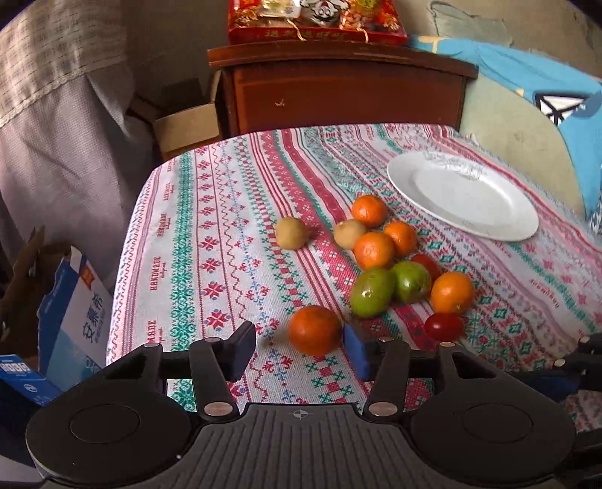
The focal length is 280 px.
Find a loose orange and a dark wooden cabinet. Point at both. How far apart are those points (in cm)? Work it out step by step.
Loose orange: at (315, 330), depth ≈ 15.3 cm
Dark wooden cabinet: at (339, 87), depth ≈ 37.2 cm
Difference across the image ≈ 31.0 cm
Depth difference = 37.2 - 15.3 = 21.9 cm
Total distance = sqrt(difference across the image^2 + depth difference^2) = sqrt(31.0^2 + 21.9^2) = 38.0 cm
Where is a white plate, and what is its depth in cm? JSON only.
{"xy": [470, 199], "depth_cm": 29.0}
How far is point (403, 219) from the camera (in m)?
0.262
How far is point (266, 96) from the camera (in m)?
0.356
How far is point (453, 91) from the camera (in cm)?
41.9
